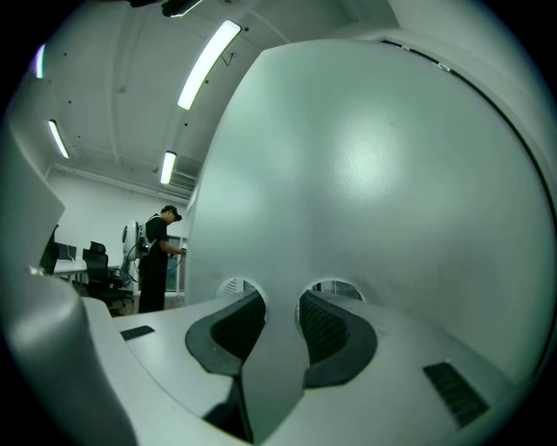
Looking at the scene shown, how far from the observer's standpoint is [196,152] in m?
2.784

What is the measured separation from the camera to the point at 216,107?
1868 mm

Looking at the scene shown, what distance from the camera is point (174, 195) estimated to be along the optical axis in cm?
343.0

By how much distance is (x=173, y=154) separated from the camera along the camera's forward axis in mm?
1808

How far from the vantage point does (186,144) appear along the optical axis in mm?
2503

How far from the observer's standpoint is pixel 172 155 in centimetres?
180.9

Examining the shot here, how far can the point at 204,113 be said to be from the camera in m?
1.934
